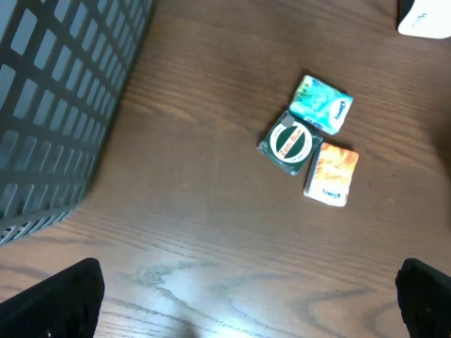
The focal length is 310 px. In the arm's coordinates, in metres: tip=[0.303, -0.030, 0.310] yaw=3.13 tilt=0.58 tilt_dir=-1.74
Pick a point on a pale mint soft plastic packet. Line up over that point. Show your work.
Pale mint soft plastic packet: at (321, 104)
Spot straight below the gripper: (222, 220)
Offset right in the picture ≈ 0.127 m
Offset up in the picture ≈ 0.151 m
Picture right, in the arm's axes = (cos(yaw), sin(yaw)) = (cos(3.13), sin(3.13)) = (-1.000, 0.012)
Picture up, in the arm's axes = (-sin(yaw), cos(yaw)) = (-0.012, -1.000)
Move = offset right × picture right + offset up × picture up = 0.127 × (-1.000, 0.012) + 0.151 × (-0.012, -1.000) = (-0.129, -0.149) m
Goal = tip + move = (0.303, -0.030) + (-0.129, -0.149) = (0.174, -0.179) m
Distance to move = √((-0.129)² + (-0.149)²) = 0.197 m
Lined up before the move (within 0.02 m)? 0.197 ≥ 0.02, so no
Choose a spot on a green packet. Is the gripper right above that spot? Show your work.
Green packet: at (289, 144)
Spot straight below the gripper: (222, 220)
Offset right in the picture ≈ 0.087 m
Offset up in the picture ≈ 0.100 m
Picture right, in the arm's axes = (cos(yaw), sin(yaw)) = (cos(3.13), sin(3.13)) = (-1.000, 0.012)
Picture up, in the arm's axes = (-sin(yaw), cos(yaw)) = (-0.012, -1.000)
Move = offset right × picture right + offset up × picture up = 0.087 × (-1.000, 0.012) + 0.100 × (-0.012, -1.000) = (-0.088, -0.099) m
Goal = tip + move = (0.303, -0.030) + (-0.088, -0.099) = (0.215, -0.129) m
Distance to move = √((-0.088)² + (-0.099)²) = 0.132 m
Lined up (within 0.02 m)? 0.132 ≥ 0.02, so no
